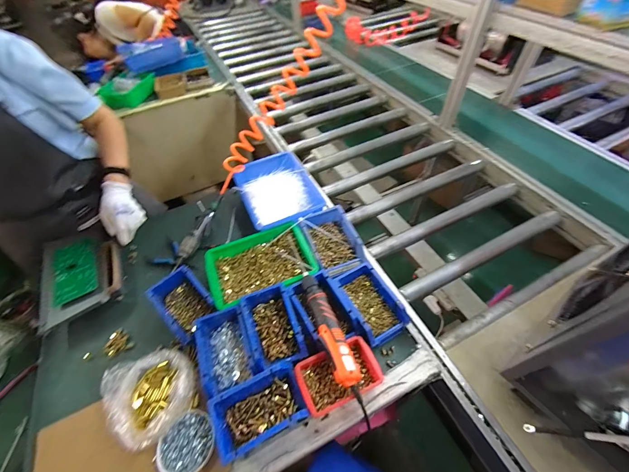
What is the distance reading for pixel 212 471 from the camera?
1.580 feet

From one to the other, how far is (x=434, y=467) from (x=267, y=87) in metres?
1.819

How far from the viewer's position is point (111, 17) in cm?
156.0

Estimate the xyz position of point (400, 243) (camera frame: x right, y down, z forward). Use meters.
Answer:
(0.254, 0.023, 0.813)

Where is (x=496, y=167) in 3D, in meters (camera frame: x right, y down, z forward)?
(0.659, -0.248, 1.004)

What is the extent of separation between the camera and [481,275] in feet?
5.412

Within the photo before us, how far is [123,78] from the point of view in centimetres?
137.3

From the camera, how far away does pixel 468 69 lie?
0.964m

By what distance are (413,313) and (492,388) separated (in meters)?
0.206

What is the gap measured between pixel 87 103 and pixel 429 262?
1.160 metres

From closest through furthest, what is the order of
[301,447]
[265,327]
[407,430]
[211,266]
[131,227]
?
[301,447], [265,327], [211,266], [131,227], [407,430]

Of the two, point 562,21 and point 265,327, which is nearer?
point 265,327

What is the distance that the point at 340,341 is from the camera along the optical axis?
53.1cm

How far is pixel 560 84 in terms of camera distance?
4.793 ft

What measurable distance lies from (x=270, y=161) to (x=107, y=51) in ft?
5.273

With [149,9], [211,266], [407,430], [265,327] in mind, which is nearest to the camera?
[265,327]

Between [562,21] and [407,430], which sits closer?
[562,21]

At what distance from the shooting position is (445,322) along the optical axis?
92.7cm

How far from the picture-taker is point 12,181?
0.701 meters

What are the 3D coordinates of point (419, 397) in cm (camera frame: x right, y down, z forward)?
(44.2, 67.8, 116.6)

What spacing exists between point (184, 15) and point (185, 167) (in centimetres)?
145.2

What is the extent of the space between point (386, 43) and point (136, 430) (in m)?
2.062

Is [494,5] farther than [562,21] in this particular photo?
Yes
